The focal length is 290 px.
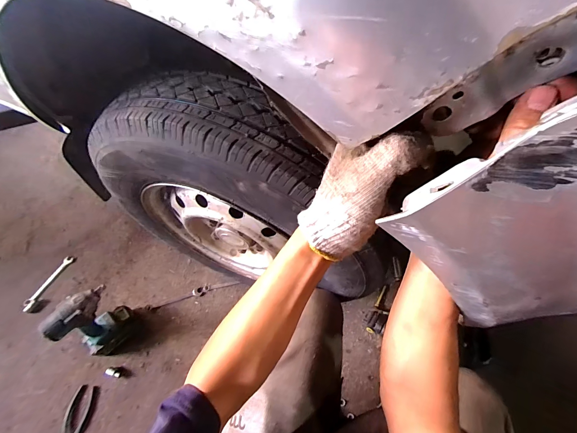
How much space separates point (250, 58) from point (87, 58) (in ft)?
1.767

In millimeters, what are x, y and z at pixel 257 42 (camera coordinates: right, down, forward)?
(-19, -105, 176)

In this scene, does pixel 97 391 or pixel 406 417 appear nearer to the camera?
pixel 406 417

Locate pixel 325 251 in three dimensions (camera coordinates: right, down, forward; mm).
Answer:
(31, 30, 245)

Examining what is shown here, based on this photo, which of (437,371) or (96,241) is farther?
(96,241)

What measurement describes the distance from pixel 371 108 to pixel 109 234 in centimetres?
121.9

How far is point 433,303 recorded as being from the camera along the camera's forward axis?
0.280 m

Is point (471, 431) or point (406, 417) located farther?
point (471, 431)

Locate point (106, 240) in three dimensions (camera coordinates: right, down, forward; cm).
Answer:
(-70.1, 9.3, 112.3)

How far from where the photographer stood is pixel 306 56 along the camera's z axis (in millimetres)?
173

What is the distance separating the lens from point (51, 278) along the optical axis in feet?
3.302

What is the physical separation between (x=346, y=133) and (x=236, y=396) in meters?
0.278

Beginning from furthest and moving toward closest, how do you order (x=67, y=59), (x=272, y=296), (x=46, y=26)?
(x=67, y=59) > (x=46, y=26) > (x=272, y=296)

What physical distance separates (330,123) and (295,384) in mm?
438

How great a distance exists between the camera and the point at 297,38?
168 millimetres

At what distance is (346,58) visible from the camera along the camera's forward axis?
0.558 ft

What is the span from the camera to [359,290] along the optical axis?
0.552m

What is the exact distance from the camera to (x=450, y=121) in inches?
8.70

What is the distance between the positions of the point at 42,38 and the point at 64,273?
86.9cm

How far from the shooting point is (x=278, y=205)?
38.3 centimetres

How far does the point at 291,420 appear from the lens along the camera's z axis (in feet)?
1.492

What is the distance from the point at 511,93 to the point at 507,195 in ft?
0.277

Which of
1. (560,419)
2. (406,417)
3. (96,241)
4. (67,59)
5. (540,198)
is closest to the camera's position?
(540,198)
